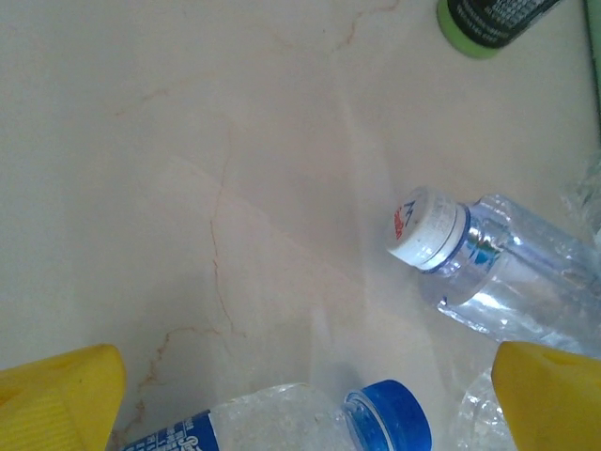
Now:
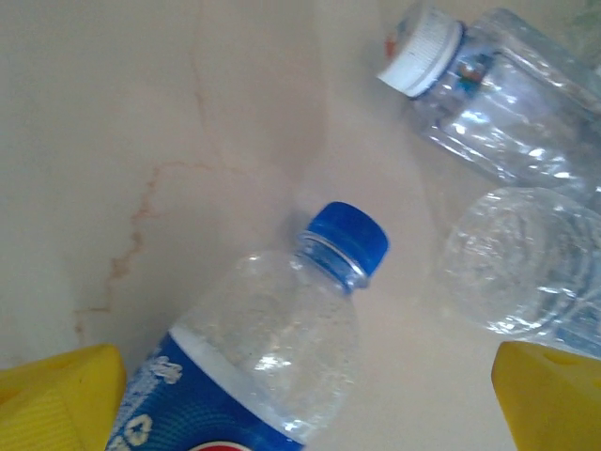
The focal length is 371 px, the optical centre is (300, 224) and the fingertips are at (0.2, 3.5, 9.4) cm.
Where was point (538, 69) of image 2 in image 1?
[540, 257]
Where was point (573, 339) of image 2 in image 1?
out of view
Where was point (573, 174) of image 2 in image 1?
[573, 343]
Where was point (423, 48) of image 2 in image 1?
[431, 236]
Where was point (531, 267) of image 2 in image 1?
out of view
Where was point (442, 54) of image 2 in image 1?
[450, 238]
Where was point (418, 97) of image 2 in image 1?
[429, 272]
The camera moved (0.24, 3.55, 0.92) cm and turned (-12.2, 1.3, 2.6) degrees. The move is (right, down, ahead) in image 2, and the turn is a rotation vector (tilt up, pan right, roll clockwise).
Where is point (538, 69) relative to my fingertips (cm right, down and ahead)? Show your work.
Match in image 1: (540, 257)
Lens distortion: small
With the camera's turn undone = (540, 257) rotated by (12.2, -1.3, -2.6) degrees = (529, 167)
Disparity in y = 167 - 69 = 98 px
Pixels from centre = 167 - 224 = -57 px
Depth = (focal length * move down - pixels from centre * move ahead) / disparity = (371 * 3.55 - (-57) * 0.92) / 98 = (1317.05 - (-52.44)) / 98 = 1369.49 / 98 = 14.0 cm
Right of the camera = (x - centre x) * depth / focal length = (538 - 300) * 14.0 / 371 = 9.0 cm
Down from the camera = (y - centre y) * depth / focal length = (69 - 224) * 14.0 / 371 = -5.8 cm
Offset = (right, down, depth) - fingertips = (9.0, -5.8, 14.0) - (0.2, 3.5, 9.4) = (8.8, -9.3, 4.6) cm
Would the fingertips close on that exact spot? no
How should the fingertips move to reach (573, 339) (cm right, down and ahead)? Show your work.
Match in image 1: out of view, so can't triangulate
Depth: about 13.5 cm
Right of the camera: about 10.1 cm
Down from the camera: about 4.2 cm
Offset = (right, down, depth) - fingertips = (10.1, 4.2, 13.5) - (0.2, 3.5, 9.4) = (9.9, 0.7, 4.1) cm
Would the fingertips close on that exact spot? no
